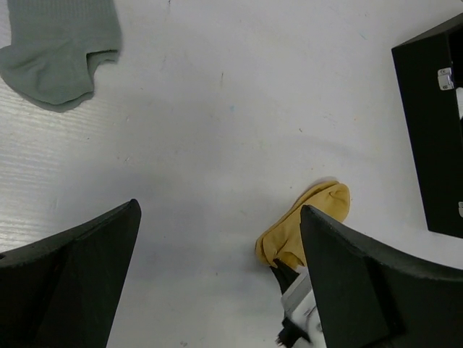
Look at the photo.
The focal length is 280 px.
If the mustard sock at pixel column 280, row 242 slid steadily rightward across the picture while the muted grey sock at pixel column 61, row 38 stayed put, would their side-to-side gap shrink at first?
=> no
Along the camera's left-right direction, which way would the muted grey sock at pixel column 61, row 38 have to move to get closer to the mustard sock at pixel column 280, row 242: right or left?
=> right
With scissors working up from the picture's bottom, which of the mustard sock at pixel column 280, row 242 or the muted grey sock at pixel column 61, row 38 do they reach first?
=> the mustard sock
